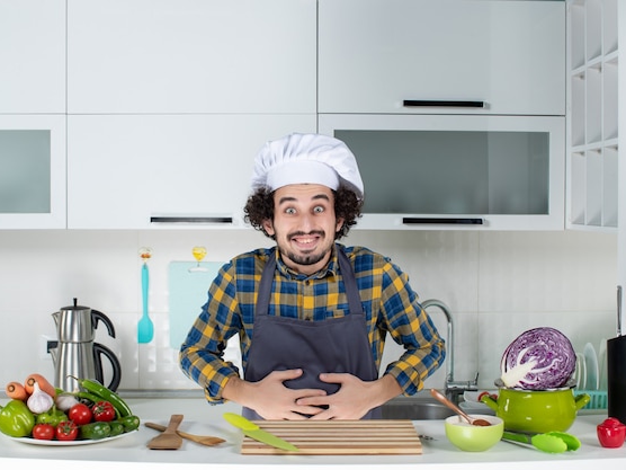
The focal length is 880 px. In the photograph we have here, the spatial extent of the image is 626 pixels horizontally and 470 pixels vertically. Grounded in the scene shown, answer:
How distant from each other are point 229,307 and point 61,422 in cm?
52

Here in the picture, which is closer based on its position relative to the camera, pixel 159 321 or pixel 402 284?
pixel 402 284

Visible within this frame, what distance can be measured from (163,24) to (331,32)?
0.49 metres

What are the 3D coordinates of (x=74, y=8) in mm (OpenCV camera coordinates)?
(-685, -652, 2543)

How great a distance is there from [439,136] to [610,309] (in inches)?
37.0

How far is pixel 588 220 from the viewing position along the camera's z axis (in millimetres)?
2526

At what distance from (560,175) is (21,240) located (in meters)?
1.75

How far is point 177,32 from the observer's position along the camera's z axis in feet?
8.37

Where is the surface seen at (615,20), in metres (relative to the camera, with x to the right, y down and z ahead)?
(0.80, -0.57, 2.32)

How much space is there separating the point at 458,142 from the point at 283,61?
0.57m

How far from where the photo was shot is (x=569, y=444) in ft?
5.12

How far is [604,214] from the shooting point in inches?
94.5

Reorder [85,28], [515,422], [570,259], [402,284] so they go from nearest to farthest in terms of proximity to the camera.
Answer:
1. [515,422]
2. [402,284]
3. [85,28]
4. [570,259]

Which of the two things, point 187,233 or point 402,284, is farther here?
point 187,233

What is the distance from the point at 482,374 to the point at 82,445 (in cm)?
169

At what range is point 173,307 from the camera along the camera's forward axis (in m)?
2.93

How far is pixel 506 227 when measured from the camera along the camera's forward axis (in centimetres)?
261

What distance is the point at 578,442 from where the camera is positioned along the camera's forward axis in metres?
1.56

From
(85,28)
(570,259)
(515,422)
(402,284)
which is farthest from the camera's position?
(570,259)

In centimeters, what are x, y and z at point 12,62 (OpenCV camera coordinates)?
(-87, -50, 255)

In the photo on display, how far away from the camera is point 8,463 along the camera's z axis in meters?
1.52

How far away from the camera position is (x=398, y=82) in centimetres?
257
